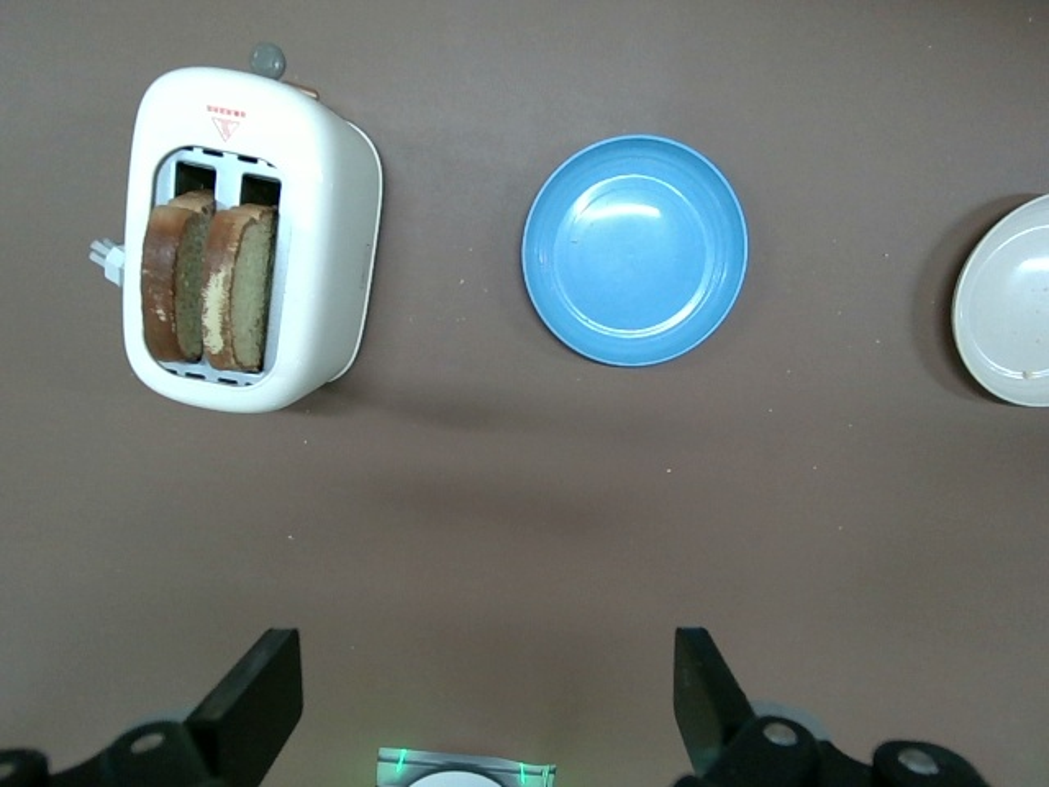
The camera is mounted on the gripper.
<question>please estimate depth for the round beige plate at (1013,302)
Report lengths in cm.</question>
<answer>59.7 cm</answer>
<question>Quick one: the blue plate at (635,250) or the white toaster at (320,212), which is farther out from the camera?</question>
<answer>the blue plate</answer>
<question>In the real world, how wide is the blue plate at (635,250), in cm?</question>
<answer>19.8 cm</answer>
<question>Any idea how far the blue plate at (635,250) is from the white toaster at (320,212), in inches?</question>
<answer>11.0 in</answer>
